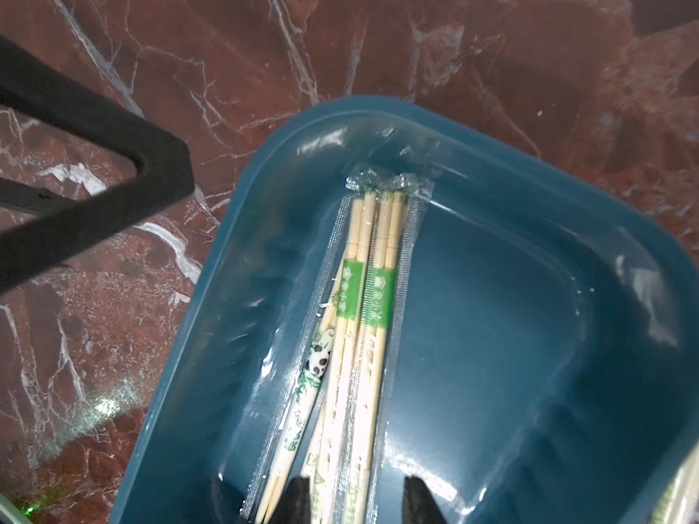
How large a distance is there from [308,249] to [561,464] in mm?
146

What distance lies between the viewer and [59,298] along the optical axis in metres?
0.25

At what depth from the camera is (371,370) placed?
0.18 metres

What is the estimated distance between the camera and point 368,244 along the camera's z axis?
17.7 cm

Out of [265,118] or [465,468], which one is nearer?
[465,468]

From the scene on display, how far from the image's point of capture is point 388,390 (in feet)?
0.61

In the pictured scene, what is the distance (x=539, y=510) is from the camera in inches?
5.75

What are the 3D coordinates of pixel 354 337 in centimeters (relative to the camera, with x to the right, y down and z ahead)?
(0.2, 3.6, 18.3)

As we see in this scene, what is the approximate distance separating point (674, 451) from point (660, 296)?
1.69 inches

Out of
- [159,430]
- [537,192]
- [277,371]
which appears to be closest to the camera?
[537,192]

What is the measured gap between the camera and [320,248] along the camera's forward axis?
193mm

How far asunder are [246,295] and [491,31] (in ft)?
0.52

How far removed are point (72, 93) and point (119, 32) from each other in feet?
0.58

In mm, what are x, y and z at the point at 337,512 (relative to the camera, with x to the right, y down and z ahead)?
(-7, 127, 192)

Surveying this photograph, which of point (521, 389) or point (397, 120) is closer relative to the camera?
point (397, 120)

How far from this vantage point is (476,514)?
178 millimetres

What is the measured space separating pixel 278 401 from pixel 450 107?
6.67 inches

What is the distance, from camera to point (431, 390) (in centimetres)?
18.2

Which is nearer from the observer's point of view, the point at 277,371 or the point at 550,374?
the point at 550,374

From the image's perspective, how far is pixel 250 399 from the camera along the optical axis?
8.18 inches

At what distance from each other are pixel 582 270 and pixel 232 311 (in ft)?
0.51

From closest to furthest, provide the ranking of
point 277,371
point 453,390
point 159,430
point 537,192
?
point 537,192 → point 159,430 → point 453,390 → point 277,371

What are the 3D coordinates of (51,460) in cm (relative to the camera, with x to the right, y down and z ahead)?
(-21.2, 13.3, 25.7)
